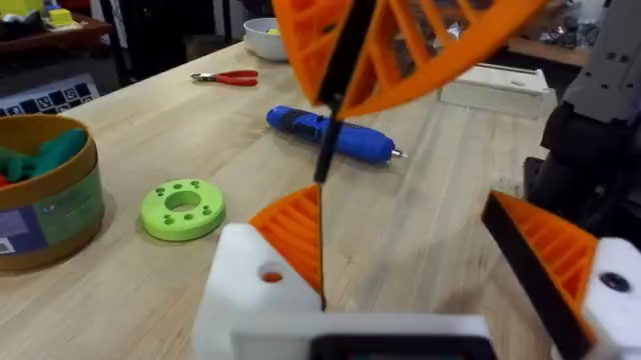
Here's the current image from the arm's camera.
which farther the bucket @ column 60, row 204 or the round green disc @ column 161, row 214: the round green disc
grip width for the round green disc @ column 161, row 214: 8.8 cm
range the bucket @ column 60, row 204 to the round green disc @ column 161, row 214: 8.9 cm
